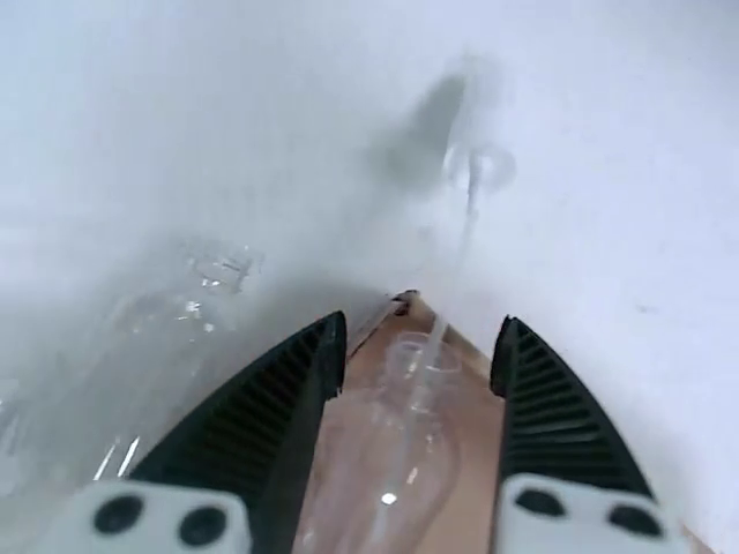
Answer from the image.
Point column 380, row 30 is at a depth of 20.1 centimetres.
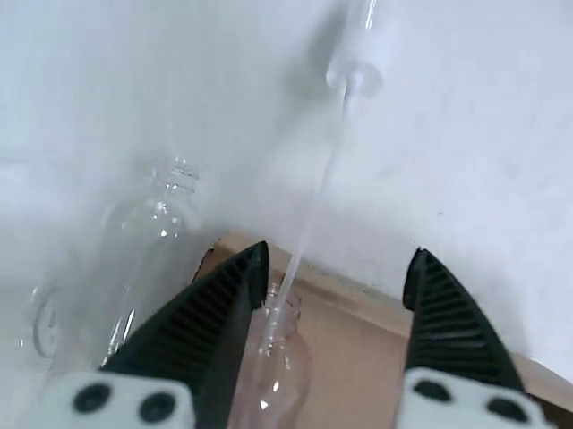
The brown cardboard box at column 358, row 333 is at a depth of 19.8 centimetres.
